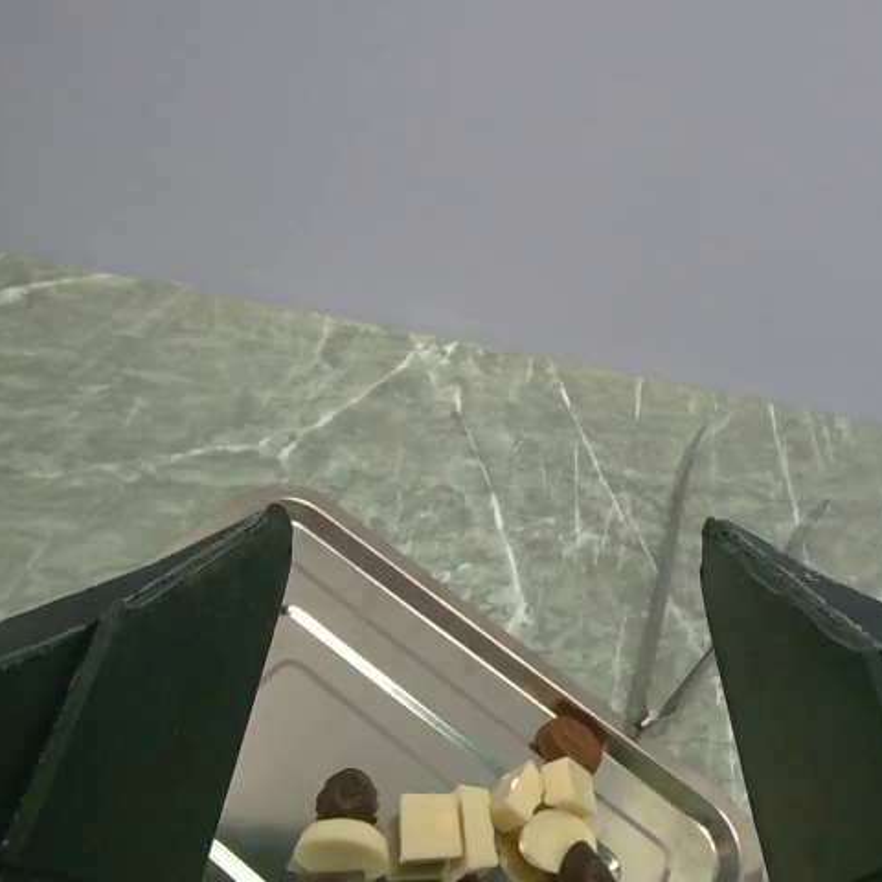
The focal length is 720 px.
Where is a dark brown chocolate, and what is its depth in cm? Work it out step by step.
Location: (350, 791)
Opposite edges: (321, 792), (377, 796)
Span in pixels = √((377 - 321)² + (796 - 792)²) = 56 px
Physical span ≈ 2.5 cm
Distance = focal length × physical span / span in pixels = 720 × 2.5 / 56 = 32.1 cm
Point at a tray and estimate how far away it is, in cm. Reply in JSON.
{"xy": [390, 680], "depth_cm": 38.1}
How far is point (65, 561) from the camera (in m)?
0.366
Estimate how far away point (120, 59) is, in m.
0.439
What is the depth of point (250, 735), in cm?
33.8
